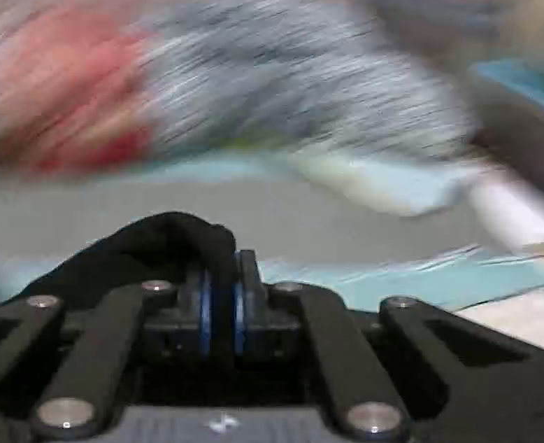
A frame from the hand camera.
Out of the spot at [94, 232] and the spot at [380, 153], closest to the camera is the spot at [94, 232].
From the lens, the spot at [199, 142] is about 788 millimeters away.
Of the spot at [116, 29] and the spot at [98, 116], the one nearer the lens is the spot at [98, 116].
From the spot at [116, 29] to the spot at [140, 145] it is 284 millimeters.
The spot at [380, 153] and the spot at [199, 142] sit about 277 millimeters from each other.
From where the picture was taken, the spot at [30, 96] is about 726 millimeters away.
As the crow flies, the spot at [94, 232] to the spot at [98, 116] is 200 millimeters.
